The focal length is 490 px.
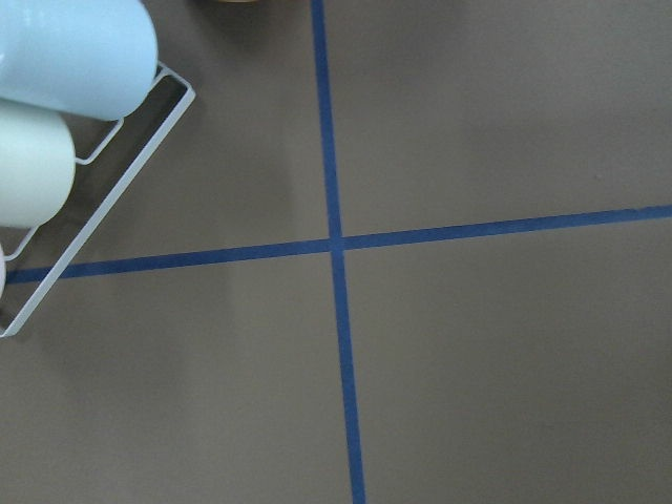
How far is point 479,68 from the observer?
14.97 inches

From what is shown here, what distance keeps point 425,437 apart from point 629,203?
0.238m

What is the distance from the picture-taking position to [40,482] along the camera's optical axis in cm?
35.4

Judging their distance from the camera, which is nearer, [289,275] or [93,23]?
[93,23]

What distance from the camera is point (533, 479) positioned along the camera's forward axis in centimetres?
36.3

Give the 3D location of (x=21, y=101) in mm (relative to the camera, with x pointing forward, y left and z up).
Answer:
(247, 160, 78)

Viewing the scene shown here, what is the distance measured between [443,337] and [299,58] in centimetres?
24.1

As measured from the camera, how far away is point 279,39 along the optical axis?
37.8 centimetres

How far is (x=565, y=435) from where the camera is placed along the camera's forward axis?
14.40 inches

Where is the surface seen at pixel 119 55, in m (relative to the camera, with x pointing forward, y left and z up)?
(0.262, 0.117, 0.107)

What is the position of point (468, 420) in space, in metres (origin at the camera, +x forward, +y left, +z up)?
(0.365, -0.099, -0.124)

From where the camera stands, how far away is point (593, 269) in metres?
0.374

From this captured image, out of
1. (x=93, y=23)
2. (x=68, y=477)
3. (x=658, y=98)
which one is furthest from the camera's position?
(x=658, y=98)

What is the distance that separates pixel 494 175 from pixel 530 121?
52 millimetres

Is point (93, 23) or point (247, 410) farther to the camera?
point (247, 410)

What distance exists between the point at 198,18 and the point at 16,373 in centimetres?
30.0

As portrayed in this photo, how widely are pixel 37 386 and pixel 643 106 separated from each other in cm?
50.9

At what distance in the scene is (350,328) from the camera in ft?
1.203

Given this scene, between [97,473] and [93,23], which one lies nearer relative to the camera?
[93,23]

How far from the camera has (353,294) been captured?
368 millimetres

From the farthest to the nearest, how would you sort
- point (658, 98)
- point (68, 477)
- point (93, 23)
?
1. point (658, 98)
2. point (68, 477)
3. point (93, 23)

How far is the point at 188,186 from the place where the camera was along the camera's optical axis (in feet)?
1.213

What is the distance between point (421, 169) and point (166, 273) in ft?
0.684
